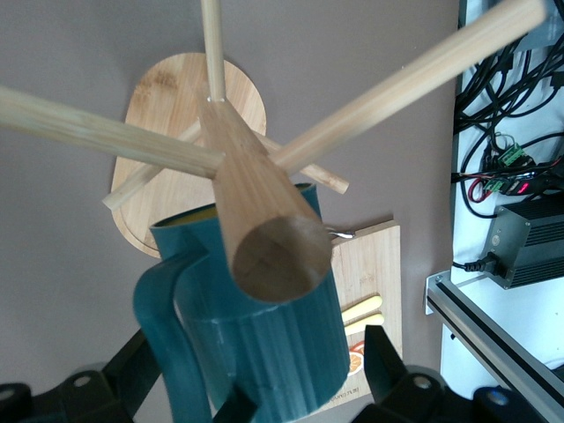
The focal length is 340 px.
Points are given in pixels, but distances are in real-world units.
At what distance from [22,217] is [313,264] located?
0.36 metres

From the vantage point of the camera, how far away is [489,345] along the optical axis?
0.42m

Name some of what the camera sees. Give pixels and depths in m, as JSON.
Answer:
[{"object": "cup", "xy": [264, 344], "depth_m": 0.122}]

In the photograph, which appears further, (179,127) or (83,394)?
(179,127)

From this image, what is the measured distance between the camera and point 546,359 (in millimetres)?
759

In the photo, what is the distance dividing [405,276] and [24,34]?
0.51 m

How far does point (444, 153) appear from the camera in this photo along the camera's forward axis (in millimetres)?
428

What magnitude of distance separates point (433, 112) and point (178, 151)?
1.223ft

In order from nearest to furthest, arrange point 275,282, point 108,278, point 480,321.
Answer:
point 275,282, point 108,278, point 480,321

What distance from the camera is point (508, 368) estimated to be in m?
0.39

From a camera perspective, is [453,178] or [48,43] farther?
[453,178]

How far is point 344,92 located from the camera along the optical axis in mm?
360

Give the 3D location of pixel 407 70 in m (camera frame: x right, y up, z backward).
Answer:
(0.032, 0.038, -0.090)

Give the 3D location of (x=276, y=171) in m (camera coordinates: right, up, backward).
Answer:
(-0.002, 0.013, -0.098)

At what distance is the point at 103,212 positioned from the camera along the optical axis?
0.35 meters

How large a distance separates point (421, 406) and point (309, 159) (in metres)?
0.08

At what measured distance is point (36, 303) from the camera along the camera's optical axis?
37.3 centimetres

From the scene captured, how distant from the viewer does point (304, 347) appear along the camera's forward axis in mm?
128
